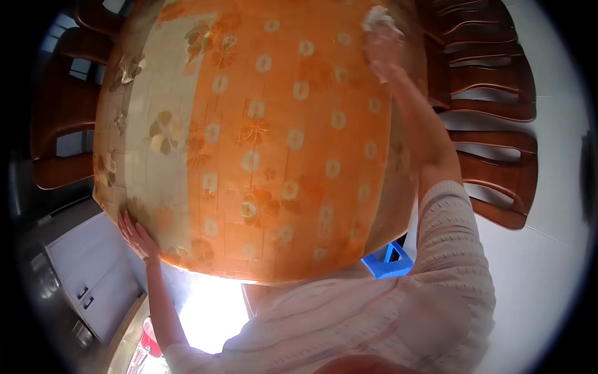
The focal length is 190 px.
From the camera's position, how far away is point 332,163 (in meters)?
0.374

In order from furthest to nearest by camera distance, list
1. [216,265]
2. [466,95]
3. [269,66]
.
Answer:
1. [466,95]
2. [216,265]
3. [269,66]

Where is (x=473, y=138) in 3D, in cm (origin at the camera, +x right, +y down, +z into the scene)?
(88.9, -21.9, 68.8)

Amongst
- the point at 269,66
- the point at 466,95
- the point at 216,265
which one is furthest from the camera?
the point at 466,95

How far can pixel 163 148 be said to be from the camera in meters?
0.309

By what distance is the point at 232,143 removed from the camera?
33.2cm

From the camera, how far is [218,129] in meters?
0.324

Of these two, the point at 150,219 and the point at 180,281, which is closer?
the point at 150,219

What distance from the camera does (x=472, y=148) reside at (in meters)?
0.681

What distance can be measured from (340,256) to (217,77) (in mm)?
464

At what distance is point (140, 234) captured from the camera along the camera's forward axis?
31.6 centimetres

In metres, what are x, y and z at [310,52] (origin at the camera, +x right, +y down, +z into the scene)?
(0.016, -0.262, 0.329)

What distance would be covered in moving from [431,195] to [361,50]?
1.118 ft

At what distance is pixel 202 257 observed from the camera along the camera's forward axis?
0.361 m

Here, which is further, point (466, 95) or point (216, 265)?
point (466, 95)

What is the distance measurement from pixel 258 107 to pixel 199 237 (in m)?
0.292

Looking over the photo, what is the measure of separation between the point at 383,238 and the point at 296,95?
1.233 ft

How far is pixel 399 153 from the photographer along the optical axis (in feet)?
1.267

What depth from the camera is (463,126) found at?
71.3cm

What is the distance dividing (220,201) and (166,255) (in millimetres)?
215

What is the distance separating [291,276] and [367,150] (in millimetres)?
326

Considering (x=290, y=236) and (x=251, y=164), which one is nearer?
(x=251, y=164)

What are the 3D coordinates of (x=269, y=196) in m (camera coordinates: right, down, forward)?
(-0.064, 0.030, 0.363)
